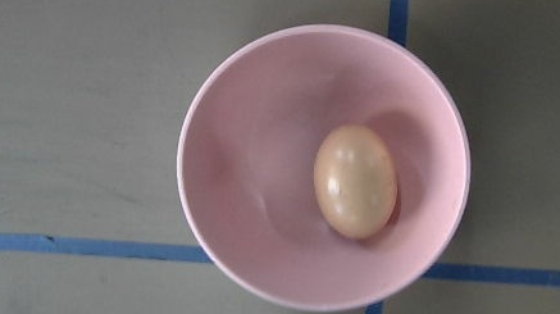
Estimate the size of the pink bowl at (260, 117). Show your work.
Physical size ≈ 13.3 cm
Edges: (177, 168), (468, 168)
Apparent size = 468 - 177 = 291 px
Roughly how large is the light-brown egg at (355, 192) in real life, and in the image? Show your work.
Physical size ≈ 5.7 cm
Edges: (355, 124), (355, 237)
Apparent size = 237 - 124 = 113 px
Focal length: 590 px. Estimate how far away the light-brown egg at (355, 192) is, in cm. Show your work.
Depth = focal length × physical size / apparent size = 590 × 5.7 / 113 = 29.8 cm
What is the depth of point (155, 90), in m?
0.32
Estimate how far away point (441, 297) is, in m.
0.34
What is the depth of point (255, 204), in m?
0.32
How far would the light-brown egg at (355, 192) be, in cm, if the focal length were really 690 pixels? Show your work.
Depth = focal length × physical size / apparent size = 690 × 5.7 / 113 = 34.8 cm
